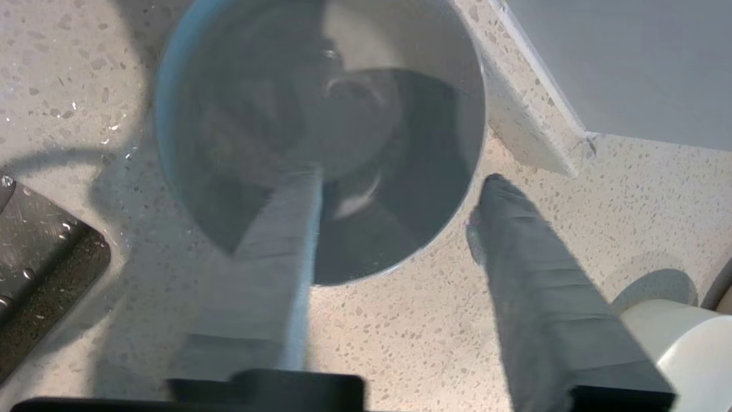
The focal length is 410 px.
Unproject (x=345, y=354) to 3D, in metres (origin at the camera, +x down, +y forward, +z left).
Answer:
(0.085, 0.231, 0.012)

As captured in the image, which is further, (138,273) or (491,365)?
(491,365)

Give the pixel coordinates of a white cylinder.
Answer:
[686,351]

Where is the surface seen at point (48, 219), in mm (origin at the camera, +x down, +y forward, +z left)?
(6, 169, 136)

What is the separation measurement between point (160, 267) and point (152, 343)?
4.0 cm

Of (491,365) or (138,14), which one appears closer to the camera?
(138,14)

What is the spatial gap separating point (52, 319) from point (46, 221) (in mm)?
46

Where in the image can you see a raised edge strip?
(523,118)

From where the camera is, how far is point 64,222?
6.74 inches

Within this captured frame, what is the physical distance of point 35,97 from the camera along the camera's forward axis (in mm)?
157

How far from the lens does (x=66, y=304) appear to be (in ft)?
0.588

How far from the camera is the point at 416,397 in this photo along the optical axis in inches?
10.00

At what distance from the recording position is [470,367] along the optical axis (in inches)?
10.20

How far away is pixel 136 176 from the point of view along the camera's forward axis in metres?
0.174

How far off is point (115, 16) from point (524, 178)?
8.66 inches

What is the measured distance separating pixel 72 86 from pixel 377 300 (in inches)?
6.84

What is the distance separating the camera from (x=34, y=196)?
6.52 inches

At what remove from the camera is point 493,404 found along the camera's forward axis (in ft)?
0.897

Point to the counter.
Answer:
[397, 331]

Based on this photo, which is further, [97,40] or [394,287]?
[394,287]

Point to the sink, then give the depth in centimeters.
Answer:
(14, 281), 17.3 centimeters
